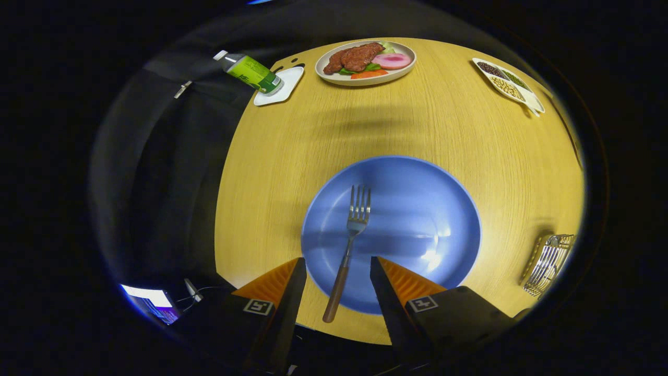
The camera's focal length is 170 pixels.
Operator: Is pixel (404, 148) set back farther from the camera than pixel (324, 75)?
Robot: Nope.
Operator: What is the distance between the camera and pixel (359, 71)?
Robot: Around 23.5 cm.
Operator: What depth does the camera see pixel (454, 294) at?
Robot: Around 6.2 cm.
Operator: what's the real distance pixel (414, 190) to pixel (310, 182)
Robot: Around 15.1 cm.
